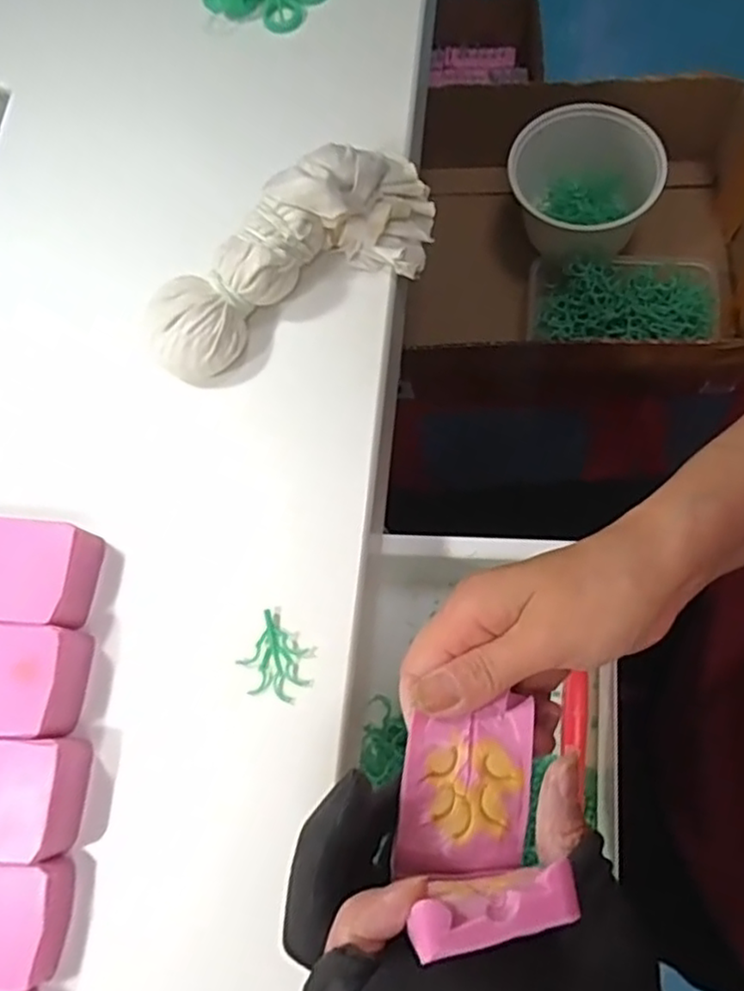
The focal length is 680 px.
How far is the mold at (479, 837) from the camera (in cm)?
21.9
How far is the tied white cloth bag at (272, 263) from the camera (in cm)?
34.5
